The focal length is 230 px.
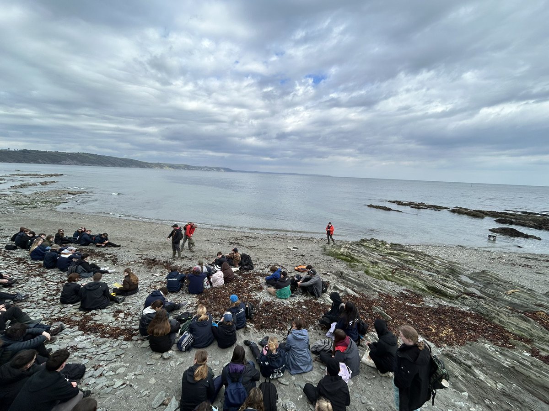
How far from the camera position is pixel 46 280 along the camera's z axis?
11414 mm

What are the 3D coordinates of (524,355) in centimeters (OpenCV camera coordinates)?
(895, 539, 831)

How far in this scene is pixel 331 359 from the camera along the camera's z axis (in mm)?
5734

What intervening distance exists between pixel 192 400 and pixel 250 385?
1320 millimetres

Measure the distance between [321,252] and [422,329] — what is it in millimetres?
12823

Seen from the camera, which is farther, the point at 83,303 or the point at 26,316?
the point at 83,303

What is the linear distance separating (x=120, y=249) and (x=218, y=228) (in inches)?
620

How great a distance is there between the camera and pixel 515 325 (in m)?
10.6

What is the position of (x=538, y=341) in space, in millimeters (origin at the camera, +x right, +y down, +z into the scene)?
(10786, 5585, 9477)

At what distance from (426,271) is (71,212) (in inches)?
1821

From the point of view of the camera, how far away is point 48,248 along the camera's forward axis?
14.1 m

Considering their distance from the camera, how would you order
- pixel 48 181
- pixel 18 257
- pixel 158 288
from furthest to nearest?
pixel 48 181 > pixel 18 257 > pixel 158 288

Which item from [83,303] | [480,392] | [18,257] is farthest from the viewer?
[18,257]

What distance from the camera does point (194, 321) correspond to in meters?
7.54

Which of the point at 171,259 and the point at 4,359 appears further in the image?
the point at 171,259

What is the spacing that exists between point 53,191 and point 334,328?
68.2 metres

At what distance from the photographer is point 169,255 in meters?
18.1

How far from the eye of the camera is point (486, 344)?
8914 millimetres

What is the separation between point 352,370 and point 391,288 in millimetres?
8699

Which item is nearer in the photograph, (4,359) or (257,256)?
(4,359)

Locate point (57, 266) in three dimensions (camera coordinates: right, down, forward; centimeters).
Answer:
(-1202, 341, 1284)

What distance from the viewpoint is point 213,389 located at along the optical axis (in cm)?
556

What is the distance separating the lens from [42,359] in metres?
5.88
